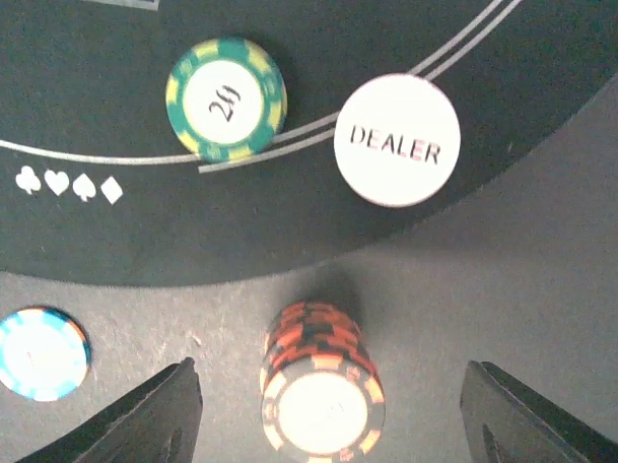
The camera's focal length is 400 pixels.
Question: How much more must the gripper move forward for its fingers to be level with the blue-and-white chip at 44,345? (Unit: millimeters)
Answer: 55 millimeters more.

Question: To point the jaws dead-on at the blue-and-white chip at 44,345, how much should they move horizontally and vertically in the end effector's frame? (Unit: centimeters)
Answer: The gripper should go 11.9 centimeters left and 3.8 centimeters down.

